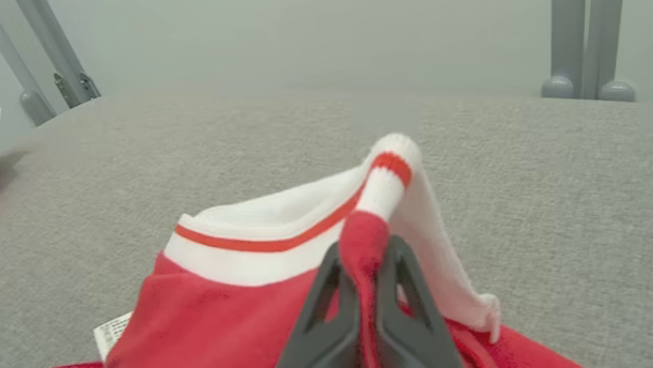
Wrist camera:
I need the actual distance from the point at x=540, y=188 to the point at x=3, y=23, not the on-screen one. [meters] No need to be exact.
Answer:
1.14 m.
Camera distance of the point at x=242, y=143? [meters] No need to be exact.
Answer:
0.41 m.
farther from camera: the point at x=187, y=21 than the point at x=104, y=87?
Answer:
No.
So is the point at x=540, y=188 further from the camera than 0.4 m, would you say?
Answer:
No.
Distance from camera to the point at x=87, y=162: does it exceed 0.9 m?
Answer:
No.
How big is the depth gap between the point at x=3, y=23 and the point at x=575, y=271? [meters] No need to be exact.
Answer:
0.84 m.
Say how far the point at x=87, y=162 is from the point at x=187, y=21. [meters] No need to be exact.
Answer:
0.55 m.
